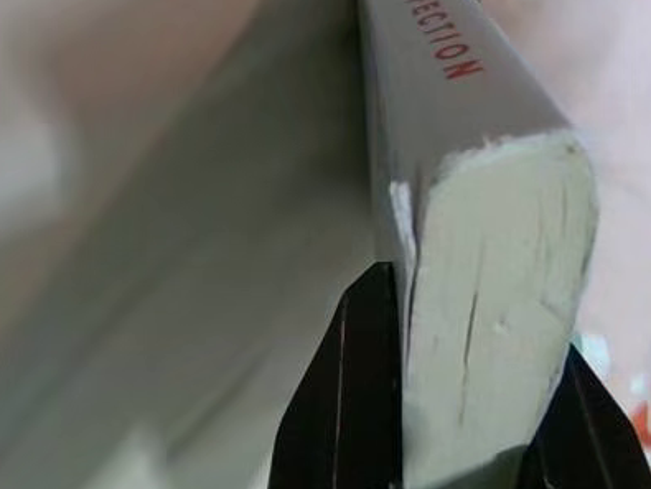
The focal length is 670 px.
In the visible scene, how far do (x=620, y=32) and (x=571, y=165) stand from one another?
279mm

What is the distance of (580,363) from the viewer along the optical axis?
0.079 meters

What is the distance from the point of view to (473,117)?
0.066 metres

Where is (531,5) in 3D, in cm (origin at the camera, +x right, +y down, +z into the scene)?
(9.8, -11.4, 30.4)

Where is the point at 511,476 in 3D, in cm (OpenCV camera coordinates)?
(2.1, 2.6, 7.5)

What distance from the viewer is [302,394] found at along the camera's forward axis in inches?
2.99

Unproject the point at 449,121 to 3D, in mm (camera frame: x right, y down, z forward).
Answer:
(13, -13, 67)

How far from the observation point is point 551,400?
0.076m

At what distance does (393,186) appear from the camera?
6.9cm

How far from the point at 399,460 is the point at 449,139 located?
3.4 centimetres

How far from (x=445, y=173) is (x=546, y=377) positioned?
25 millimetres

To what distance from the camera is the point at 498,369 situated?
68 mm

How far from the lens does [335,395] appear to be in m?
0.075

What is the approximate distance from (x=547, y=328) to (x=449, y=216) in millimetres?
17

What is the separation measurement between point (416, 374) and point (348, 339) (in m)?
0.016

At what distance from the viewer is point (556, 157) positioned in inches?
2.38

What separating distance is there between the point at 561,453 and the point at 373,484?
0.068 ft

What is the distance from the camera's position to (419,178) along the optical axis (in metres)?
0.063
